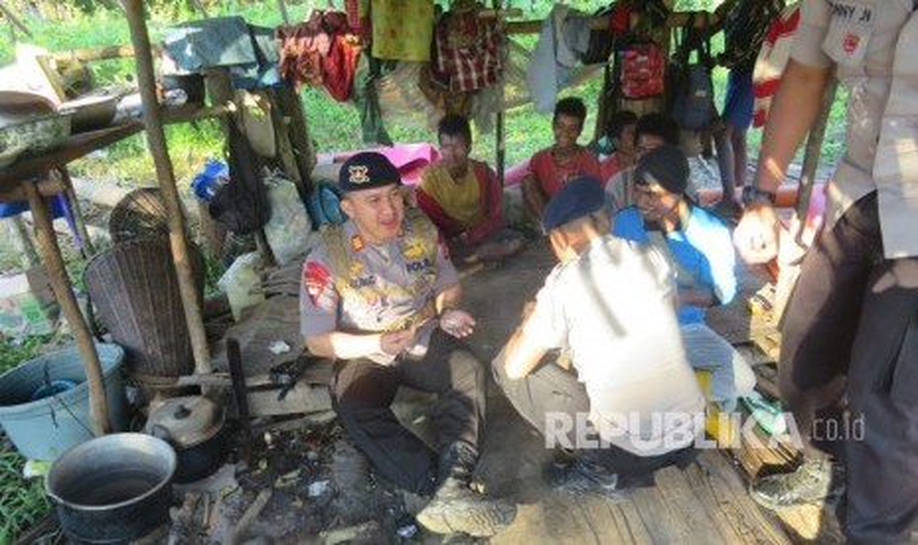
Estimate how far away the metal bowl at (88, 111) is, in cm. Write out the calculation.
Edge pixels: (59, 110), (118, 99)
True size ≈ 30.7 cm
Size in the image = √((118 - 59)² + (110 - 99)²) = 60 px
Focal length ≈ 640 px
Depth = focal length · true size / size in the image = 640 · 30.7 / 60 = 327.5 cm
